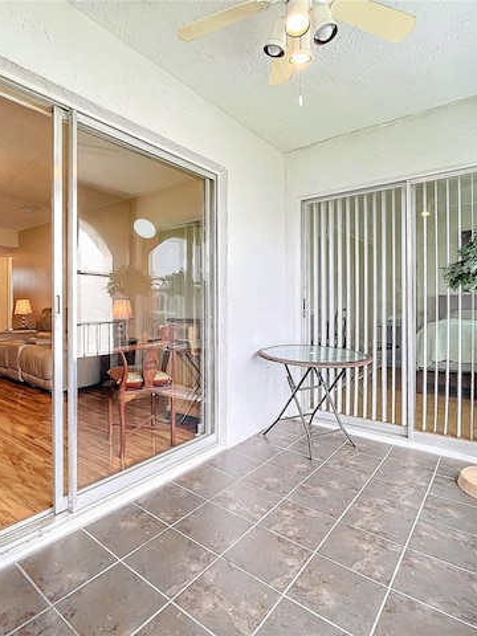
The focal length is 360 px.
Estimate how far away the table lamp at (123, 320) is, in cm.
229.7
